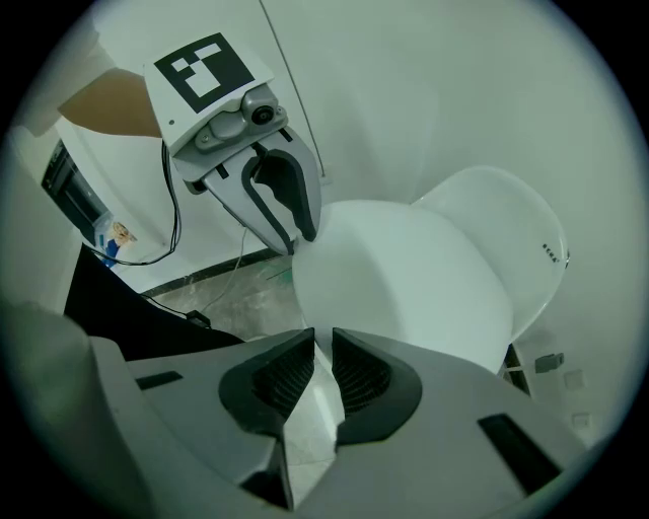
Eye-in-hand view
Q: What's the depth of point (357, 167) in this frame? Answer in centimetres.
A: 61.5 cm
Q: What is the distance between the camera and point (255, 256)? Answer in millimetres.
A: 785 mm
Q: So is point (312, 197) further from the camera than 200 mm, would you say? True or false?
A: False
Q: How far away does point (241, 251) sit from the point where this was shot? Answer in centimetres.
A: 71.6 cm
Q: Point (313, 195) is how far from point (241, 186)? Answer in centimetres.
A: 6.8 cm
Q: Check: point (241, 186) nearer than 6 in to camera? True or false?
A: True
